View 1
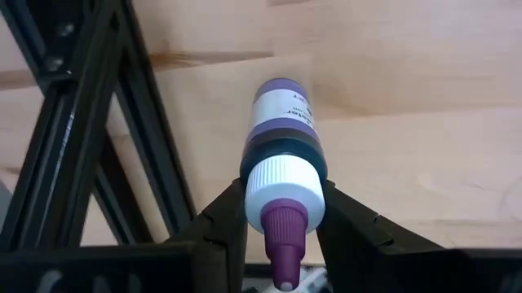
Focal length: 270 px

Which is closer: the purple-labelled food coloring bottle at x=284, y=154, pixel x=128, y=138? the purple-labelled food coloring bottle at x=284, y=154
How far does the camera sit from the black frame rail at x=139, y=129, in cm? 17.8 cm
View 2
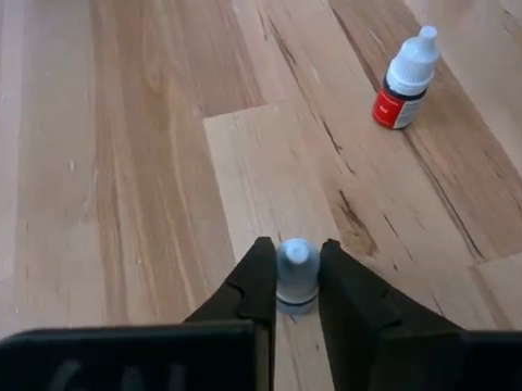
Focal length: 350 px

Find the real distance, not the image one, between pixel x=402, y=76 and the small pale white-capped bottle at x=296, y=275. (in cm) 9.5 cm
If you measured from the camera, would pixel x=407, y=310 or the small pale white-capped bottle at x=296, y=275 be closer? pixel x=407, y=310
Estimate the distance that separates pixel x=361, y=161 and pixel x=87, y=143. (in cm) 12.8 cm
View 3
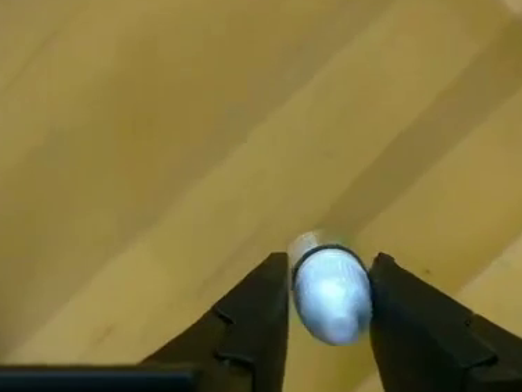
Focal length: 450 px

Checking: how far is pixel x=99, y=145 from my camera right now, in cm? 14.4 cm
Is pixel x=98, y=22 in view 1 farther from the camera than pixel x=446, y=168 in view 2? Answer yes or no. no
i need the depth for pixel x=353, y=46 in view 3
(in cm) 13.1 cm
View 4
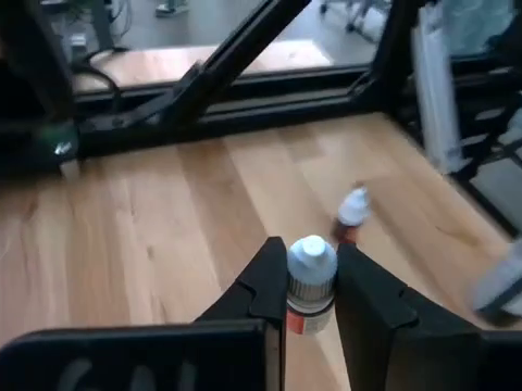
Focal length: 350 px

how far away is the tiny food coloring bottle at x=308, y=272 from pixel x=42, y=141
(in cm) 25.1 cm
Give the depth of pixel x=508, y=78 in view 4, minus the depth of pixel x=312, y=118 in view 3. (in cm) 29.4 cm
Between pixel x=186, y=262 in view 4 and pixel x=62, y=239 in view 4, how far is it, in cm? 8.2 cm
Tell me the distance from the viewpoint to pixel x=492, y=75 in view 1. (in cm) 14.8 cm
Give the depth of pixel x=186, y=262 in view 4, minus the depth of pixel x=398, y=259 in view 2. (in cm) 9.4 cm
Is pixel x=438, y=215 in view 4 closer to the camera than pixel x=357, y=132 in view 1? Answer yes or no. no
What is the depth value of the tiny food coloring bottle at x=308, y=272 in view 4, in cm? 8.9 cm
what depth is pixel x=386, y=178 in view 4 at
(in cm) 29.9 cm
